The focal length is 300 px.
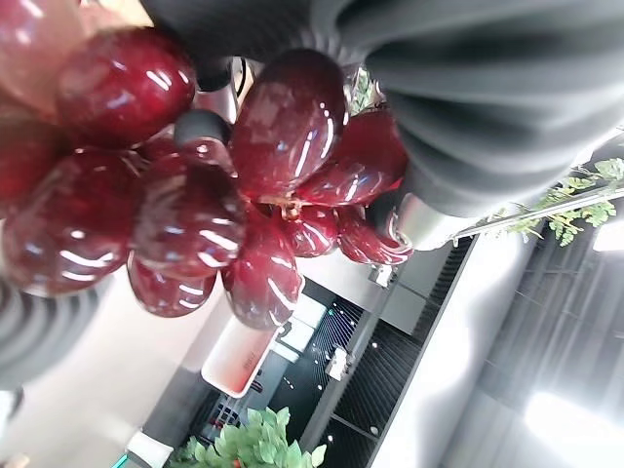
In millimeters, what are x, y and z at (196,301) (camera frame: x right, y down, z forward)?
(-35, 14, 88)

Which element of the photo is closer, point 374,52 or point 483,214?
point 374,52

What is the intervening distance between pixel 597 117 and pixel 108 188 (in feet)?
0.309

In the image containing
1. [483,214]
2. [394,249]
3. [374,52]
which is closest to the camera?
[374,52]

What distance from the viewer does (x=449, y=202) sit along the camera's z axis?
0.240 feet

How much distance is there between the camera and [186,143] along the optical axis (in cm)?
7.9

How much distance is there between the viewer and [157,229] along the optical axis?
6.6 centimetres

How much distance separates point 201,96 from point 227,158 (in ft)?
0.114

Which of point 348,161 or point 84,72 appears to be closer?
point 84,72

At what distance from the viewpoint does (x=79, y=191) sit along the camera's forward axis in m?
0.066

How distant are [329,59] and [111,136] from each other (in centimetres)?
5.5

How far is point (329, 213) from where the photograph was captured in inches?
4.45

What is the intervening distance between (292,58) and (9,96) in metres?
0.066

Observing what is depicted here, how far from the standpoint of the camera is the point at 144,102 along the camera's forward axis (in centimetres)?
7.0

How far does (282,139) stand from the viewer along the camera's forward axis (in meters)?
0.071

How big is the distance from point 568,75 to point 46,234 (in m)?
0.096

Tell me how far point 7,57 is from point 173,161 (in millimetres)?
42

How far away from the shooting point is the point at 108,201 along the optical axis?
0.069 metres

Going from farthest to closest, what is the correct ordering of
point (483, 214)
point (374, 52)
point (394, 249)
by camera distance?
point (394, 249) → point (483, 214) → point (374, 52)

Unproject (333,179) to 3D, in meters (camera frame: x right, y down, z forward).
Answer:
(0.004, -0.021, 0.088)

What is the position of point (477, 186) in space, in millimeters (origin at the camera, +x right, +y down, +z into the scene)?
(33, -13, 63)

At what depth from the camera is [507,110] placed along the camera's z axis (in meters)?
0.049

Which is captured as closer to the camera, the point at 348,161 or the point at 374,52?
the point at 374,52
